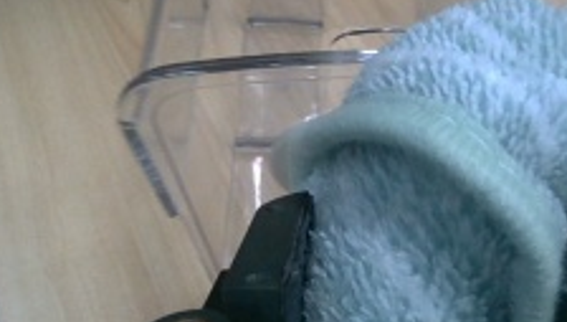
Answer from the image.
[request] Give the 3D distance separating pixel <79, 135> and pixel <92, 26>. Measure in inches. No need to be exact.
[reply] Looks like 3 inches.
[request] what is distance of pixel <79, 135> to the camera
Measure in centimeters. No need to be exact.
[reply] Maybe 28 centimeters.
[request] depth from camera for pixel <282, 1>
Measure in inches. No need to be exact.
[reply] 13 inches, roughly.
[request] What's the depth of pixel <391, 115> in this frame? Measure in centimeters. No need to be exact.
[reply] The depth is 8 centimeters.
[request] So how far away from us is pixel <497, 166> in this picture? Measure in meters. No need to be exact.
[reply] It's 0.07 meters away.
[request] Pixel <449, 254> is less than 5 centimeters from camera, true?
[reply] No.
